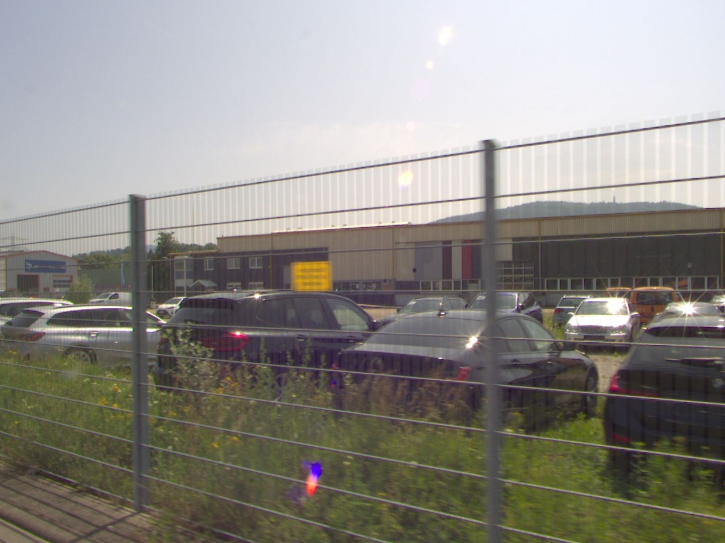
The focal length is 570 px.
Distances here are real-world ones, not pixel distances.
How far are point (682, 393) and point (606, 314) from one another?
587 inches

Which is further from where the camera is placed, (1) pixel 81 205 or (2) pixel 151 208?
(1) pixel 81 205

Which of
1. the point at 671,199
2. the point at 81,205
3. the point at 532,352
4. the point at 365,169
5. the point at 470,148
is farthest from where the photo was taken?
the point at 81,205

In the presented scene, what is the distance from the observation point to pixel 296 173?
9.91ft

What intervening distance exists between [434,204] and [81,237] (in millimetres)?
2882

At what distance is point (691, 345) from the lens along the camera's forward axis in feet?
6.78

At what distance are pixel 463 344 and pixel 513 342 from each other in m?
0.24

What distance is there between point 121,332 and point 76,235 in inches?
321

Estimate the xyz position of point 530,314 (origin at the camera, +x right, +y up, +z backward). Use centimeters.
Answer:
(72, -18, -244)

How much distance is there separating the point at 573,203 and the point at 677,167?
1.25 feet

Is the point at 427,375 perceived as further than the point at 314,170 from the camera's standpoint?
Yes

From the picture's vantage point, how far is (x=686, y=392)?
13.8ft

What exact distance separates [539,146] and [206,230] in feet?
6.62

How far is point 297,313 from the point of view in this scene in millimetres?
3043

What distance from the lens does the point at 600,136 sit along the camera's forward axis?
2.23m

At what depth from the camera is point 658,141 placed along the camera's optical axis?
218 centimetres

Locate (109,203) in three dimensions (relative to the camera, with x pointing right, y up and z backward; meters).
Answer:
(-1.82, 0.47, -4.06)

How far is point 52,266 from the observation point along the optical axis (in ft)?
14.5

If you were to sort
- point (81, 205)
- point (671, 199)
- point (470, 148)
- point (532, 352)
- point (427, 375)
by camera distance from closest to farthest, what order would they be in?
point (671, 199), point (532, 352), point (470, 148), point (81, 205), point (427, 375)

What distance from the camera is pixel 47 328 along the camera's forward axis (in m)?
10.6

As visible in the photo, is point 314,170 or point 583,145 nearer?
point 583,145

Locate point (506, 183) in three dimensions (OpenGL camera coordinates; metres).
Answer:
(0.60, 0.36, -2.40)

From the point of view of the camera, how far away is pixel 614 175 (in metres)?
2.22
